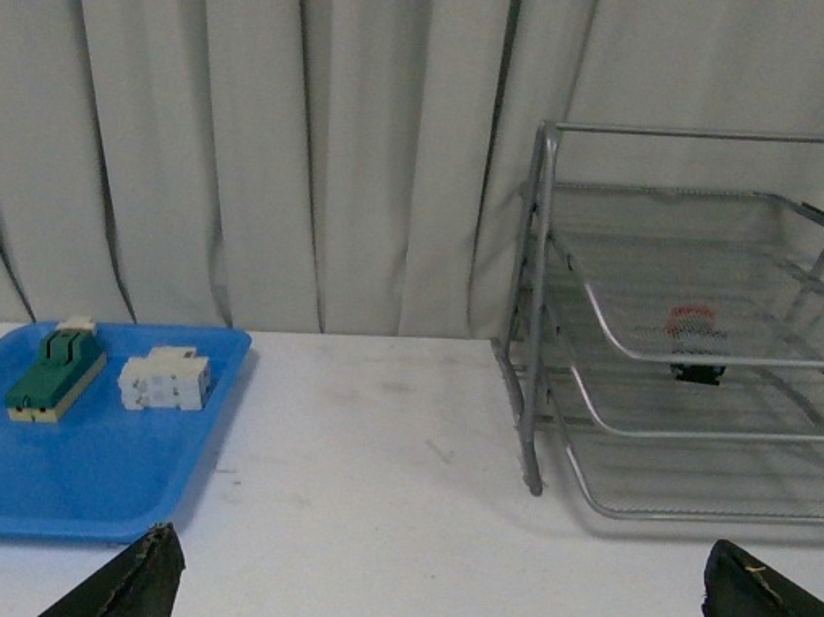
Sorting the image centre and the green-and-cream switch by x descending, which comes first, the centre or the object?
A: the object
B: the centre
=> B
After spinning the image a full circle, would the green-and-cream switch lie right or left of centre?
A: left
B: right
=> A
